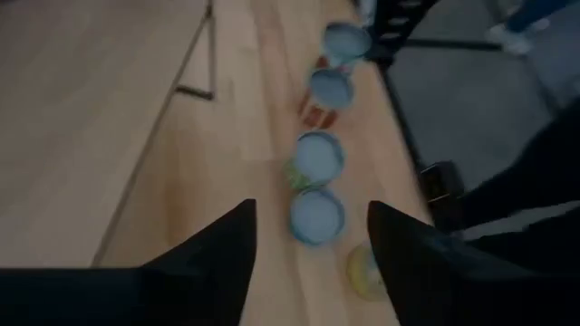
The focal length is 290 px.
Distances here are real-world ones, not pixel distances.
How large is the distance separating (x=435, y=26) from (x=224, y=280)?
222.2cm

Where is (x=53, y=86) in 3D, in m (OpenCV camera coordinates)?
(-0.174, -0.058, 0.211)

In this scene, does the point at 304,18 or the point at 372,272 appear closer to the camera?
the point at 372,272

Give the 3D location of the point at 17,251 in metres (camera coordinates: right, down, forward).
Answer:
(-0.155, 0.048, 0.164)

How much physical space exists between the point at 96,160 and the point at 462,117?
1757mm

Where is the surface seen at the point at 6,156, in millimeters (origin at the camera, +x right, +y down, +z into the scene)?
(-182, -6, 186)

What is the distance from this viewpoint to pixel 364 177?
408mm

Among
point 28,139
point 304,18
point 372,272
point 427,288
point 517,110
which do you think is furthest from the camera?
point 517,110

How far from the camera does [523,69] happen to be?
1.892 m

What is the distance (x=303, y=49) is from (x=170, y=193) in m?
0.312

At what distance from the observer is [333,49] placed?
1.288 ft

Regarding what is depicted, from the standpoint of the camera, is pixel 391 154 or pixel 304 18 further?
pixel 304 18

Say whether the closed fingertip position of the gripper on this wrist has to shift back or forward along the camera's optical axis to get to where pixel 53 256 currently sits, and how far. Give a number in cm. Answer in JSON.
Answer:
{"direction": "forward", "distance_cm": 5.8}

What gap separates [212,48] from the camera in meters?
0.442

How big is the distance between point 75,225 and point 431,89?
5.773 ft

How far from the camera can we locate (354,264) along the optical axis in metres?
0.332

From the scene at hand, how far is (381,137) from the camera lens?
445 millimetres

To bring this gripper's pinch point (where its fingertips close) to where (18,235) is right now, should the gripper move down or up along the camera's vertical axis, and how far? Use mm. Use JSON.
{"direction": "down", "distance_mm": 22}

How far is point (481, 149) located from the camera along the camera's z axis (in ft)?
4.948

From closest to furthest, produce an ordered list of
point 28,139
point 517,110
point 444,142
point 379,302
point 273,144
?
point 28,139 → point 379,302 → point 273,144 → point 444,142 → point 517,110

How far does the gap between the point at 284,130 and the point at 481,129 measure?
155.8 centimetres

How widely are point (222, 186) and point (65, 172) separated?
0.181 m

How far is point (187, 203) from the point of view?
339 mm

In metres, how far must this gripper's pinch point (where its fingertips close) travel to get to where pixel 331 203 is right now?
0.250

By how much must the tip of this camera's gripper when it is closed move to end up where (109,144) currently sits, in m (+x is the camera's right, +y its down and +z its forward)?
(-0.137, -0.034, 0.093)

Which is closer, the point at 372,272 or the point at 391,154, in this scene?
the point at 372,272

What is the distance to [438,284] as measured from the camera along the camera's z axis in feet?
0.218
